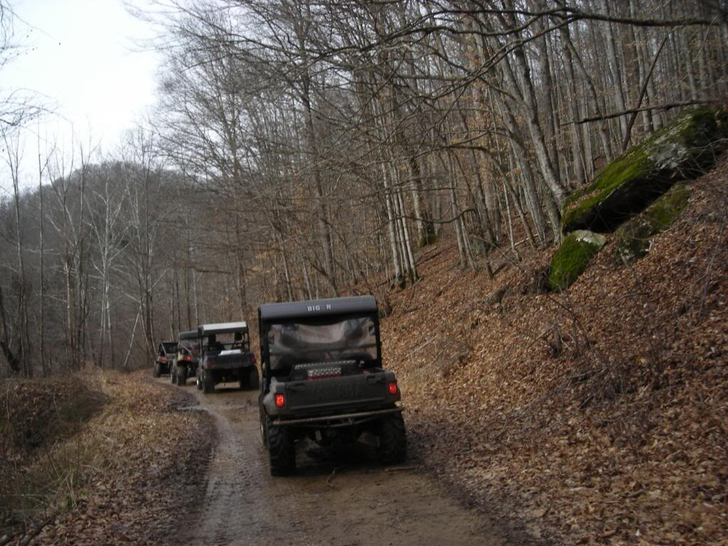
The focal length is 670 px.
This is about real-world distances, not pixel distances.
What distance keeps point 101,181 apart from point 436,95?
35998 millimetres

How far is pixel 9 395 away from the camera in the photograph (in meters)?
15.9

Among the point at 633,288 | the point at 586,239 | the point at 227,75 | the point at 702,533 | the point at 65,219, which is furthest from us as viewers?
the point at 65,219

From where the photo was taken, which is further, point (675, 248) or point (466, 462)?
point (675, 248)

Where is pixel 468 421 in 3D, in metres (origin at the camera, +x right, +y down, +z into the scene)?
(1.56, 2.22, 10.11)

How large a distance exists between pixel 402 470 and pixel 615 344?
309 cm

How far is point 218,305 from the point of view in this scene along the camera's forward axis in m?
51.7

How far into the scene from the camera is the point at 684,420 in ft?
21.5

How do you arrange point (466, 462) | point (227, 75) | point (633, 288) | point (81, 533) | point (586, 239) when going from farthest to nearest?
point (227, 75)
point (586, 239)
point (633, 288)
point (466, 462)
point (81, 533)

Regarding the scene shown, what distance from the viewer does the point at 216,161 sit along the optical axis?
28.3 metres

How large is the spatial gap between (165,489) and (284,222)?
18558mm

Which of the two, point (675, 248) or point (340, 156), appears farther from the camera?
point (340, 156)

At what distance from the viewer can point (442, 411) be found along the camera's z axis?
37.4 ft

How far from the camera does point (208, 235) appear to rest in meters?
33.4

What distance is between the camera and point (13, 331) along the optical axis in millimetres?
29766

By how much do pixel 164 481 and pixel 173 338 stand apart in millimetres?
40712

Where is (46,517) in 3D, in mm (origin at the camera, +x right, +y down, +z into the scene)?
(-3440, 2646, 7301)

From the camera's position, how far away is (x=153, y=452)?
10383mm

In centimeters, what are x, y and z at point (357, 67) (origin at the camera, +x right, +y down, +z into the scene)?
(-9, -267, 874)

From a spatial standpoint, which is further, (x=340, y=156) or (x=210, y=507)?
(x=340, y=156)

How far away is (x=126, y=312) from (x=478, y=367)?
4464 centimetres

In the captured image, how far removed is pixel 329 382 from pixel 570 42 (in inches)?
532

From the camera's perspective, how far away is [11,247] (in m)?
34.3
